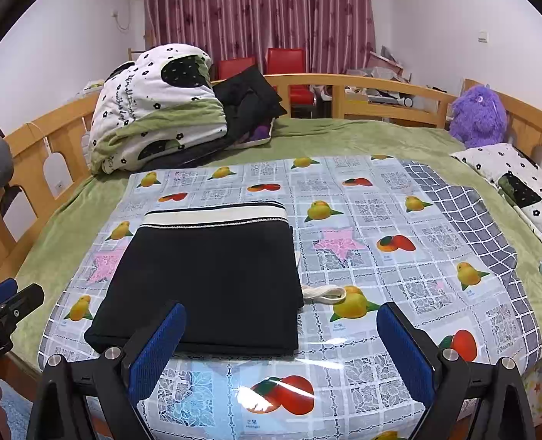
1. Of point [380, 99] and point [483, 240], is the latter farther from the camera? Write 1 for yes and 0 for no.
0
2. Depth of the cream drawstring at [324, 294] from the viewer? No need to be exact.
Approximately 333 millimeters
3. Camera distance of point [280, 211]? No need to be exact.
Approximately 406 millimeters
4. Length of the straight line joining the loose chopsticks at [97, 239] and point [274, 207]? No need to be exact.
I can't tell, because I don't see any loose chopsticks.
